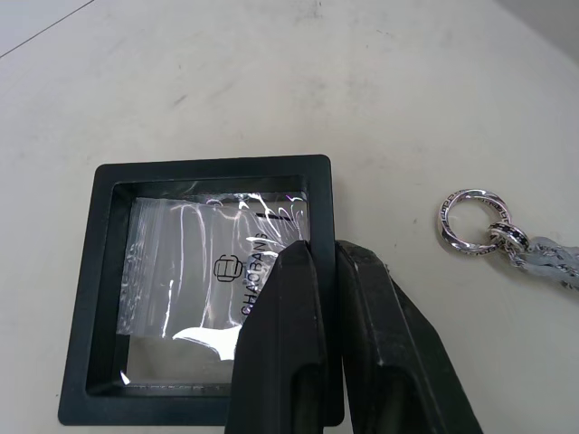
In this image, the depth of pixel (250, 246) is roughly one hundred two millimetres.
In this image, the depth of pixel (78, 179) is roughly one hundred thirty-five millimetres.
In this image, the depth of pixel (418, 96) is roughly one hundred twenty-four millimetres.
In this image, the depth of pixel (417, 282) is roughly one hundred five millimetres.
In this image, the depth of pixel (400, 169) is roughly one hundred seventeen millimetres.
In this image, the depth of pixel (74, 144) is roughly one hundred forty-one millimetres.
